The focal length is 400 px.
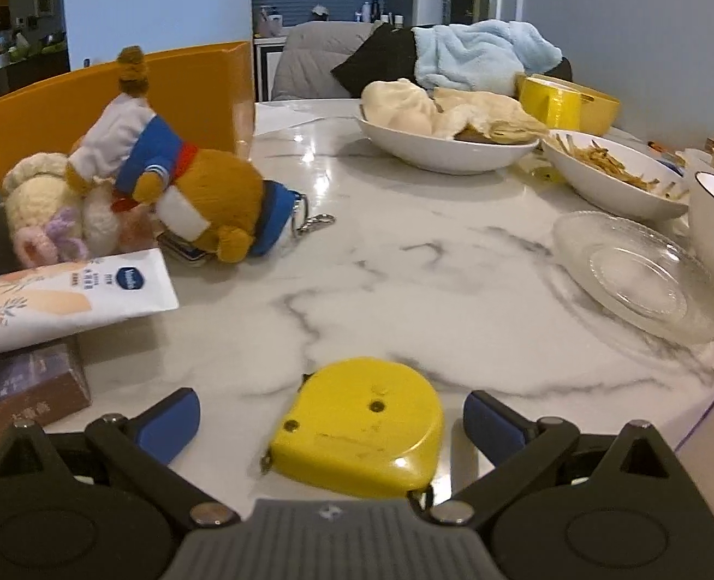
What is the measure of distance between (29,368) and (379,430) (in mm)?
137

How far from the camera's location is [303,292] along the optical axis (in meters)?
0.208

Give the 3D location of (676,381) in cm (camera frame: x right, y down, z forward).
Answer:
(16.5, 4.4, 16.2)

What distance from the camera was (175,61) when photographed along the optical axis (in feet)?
0.668

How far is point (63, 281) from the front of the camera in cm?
13.9

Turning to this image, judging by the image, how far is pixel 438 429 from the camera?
0.121 m

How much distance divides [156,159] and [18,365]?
11.6 cm

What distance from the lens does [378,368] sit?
14.6 centimetres

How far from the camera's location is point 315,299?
20.4 centimetres

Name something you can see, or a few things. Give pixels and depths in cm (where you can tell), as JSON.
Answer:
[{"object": "small brown box", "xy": [27, 394], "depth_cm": 11.6}, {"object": "sailor suit", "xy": [149, 151], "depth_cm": 17.7}, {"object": "yellow tape measure", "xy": [362, 432], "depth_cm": 12.1}, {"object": "glass plate", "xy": [635, 274]}]

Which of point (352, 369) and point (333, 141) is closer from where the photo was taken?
point (352, 369)

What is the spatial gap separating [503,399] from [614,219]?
243 mm

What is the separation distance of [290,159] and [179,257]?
17.9cm

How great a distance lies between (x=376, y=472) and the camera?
0.113 meters

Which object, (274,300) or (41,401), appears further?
(274,300)

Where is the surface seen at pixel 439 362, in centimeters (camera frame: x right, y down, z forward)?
(3.5, 3.1, 17.2)

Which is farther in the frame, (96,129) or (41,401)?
(96,129)

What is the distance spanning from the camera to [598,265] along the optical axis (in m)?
0.242
